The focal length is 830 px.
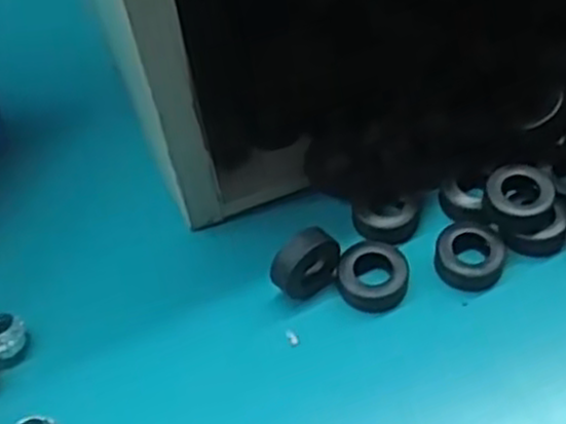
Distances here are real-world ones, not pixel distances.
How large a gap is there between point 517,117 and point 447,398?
183mm

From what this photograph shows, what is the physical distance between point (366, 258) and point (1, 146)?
9.85 inches

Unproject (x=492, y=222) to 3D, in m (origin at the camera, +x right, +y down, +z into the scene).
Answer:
(0.120, 0.006, 0.463)

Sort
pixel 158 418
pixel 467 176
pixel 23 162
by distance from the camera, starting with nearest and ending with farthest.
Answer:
1. pixel 158 418
2. pixel 467 176
3. pixel 23 162

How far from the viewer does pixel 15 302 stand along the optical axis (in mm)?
465

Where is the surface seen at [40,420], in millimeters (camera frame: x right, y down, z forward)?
(-114, 99, 399)

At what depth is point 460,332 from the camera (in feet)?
1.41

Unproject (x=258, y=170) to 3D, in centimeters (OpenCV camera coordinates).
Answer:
(-1.4, -2.4, 49.2)

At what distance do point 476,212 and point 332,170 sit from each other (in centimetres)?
8.9

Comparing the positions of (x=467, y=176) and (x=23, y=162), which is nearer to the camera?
(x=467, y=176)

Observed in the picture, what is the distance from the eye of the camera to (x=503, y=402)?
0.40 m

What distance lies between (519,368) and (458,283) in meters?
0.06

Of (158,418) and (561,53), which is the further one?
(561,53)

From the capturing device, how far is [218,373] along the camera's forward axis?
1.397 ft

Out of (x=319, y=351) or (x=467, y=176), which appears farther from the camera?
(x=467, y=176)

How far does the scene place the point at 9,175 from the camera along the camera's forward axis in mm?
536

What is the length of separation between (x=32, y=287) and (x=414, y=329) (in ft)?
0.70

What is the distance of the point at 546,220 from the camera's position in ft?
1.51

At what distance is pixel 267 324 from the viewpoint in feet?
1.45

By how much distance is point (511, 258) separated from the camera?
460 millimetres

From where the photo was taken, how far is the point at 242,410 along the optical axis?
409mm

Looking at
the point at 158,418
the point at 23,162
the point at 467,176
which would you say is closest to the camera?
the point at 158,418
